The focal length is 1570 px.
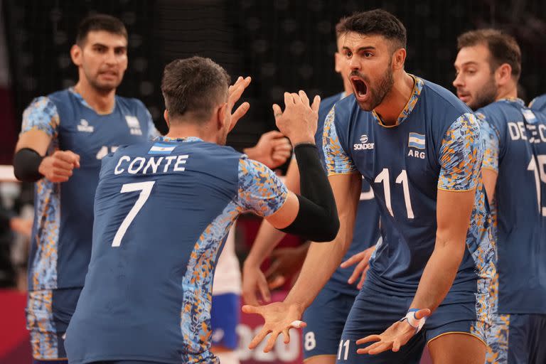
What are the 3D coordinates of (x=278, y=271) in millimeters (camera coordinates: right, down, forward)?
(38, 636, 11125)

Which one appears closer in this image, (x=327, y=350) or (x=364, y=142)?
(x=364, y=142)

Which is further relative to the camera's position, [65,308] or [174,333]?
[65,308]

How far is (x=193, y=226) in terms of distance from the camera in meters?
5.91

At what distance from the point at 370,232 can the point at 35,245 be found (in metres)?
2.13

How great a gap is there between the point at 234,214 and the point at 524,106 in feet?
12.0

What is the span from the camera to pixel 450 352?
7086mm

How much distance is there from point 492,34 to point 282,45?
1523 centimetres

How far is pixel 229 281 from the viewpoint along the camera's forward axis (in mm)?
12734

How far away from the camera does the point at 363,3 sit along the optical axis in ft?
79.3

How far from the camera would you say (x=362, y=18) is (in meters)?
7.34

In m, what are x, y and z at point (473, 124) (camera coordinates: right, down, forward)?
(0.90, -0.26, 7.11)

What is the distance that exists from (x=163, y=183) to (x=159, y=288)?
0.43 meters

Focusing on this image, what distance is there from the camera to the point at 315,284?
740 cm

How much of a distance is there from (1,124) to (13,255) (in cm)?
651

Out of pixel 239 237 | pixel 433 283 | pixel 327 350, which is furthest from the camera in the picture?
pixel 239 237

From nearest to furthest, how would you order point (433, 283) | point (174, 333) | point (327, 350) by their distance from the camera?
point (174, 333)
point (433, 283)
point (327, 350)

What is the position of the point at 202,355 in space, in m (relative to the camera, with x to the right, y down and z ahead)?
(-0.26, 0.65, 5.91)

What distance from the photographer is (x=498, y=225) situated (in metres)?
8.92

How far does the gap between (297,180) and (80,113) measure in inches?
57.1

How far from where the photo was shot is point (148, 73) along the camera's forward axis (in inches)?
939

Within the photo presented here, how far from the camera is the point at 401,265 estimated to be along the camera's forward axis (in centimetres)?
766

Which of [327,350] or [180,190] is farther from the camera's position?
[327,350]
